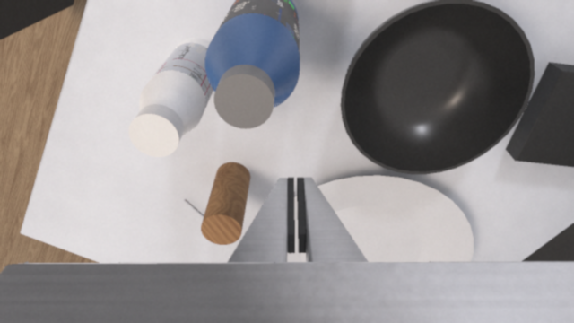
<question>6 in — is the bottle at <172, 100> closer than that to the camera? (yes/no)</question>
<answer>No</answer>
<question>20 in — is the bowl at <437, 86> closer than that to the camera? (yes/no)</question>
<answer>Yes</answer>
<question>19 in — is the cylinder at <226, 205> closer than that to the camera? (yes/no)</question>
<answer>Yes</answer>
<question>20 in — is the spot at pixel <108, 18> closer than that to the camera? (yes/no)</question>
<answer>Yes</answer>
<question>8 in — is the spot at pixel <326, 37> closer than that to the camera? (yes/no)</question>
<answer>No</answer>
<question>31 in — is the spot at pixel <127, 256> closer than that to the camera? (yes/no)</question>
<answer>Yes</answer>
